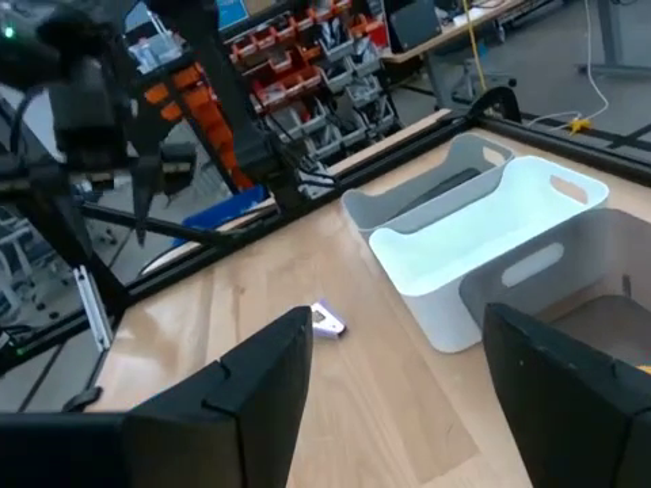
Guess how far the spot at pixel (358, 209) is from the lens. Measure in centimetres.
About 58.0 centimetres

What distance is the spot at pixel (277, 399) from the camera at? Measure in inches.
About 2.9 inches

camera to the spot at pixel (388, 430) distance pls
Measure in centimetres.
About 34.9 centimetres

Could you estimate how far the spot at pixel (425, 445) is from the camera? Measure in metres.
About 0.323 metres

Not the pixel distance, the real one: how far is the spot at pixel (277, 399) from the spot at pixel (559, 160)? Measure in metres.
About 0.597 metres

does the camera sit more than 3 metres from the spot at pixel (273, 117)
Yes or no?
No

